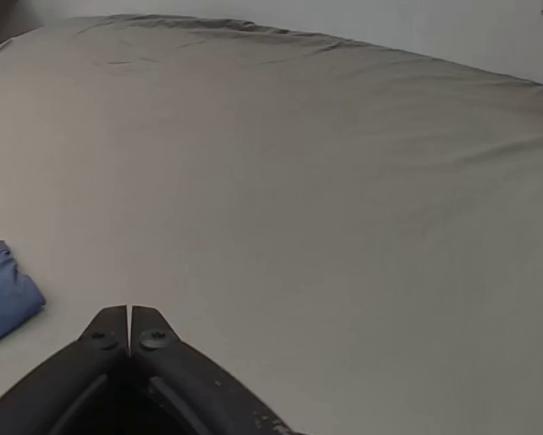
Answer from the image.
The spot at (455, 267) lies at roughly 16.8in from the camera.
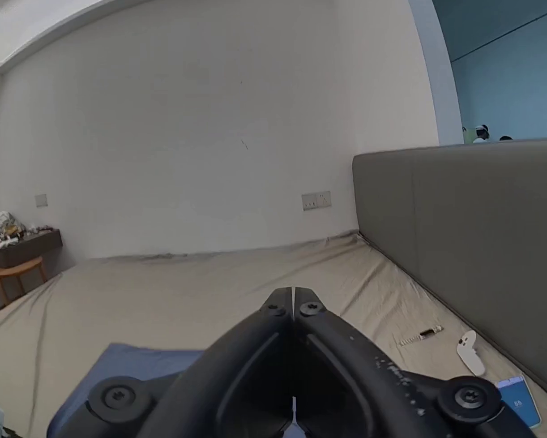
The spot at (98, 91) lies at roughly 55.1in from the camera.
